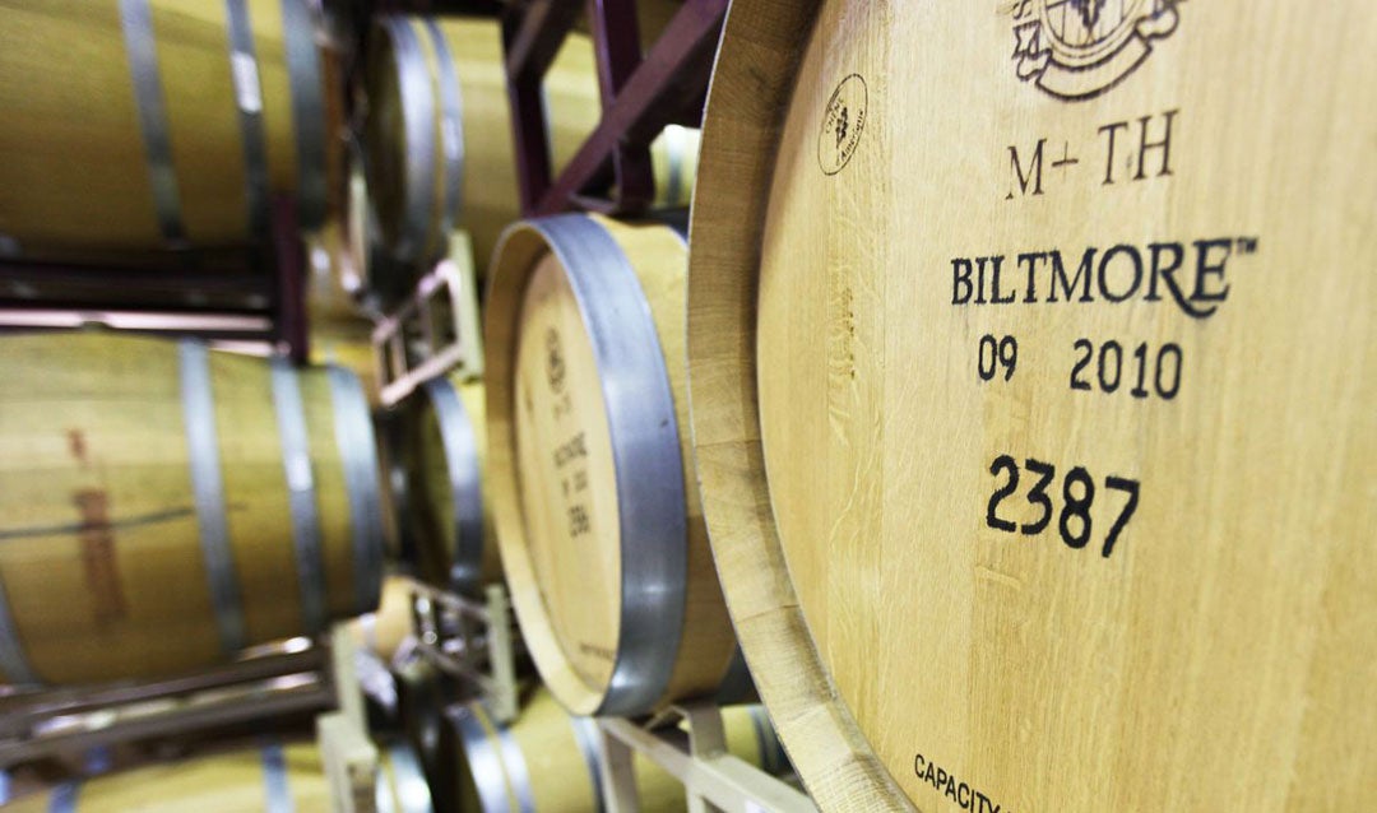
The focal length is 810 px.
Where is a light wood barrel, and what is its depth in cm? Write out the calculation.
Location: (599, 467)
Endpoints: (570, 214), (633, 714)
Span in pixels = sqrt((633 - 570)**2 + (714 - 214)**2) = 504 px
True span ~ 59.0 cm
Distance = focal length * true span / span in pixels = 810 * 59.0 / 504 = 94.8 cm
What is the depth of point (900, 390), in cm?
56.4
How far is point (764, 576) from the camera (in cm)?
71.9
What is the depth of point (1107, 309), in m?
0.45
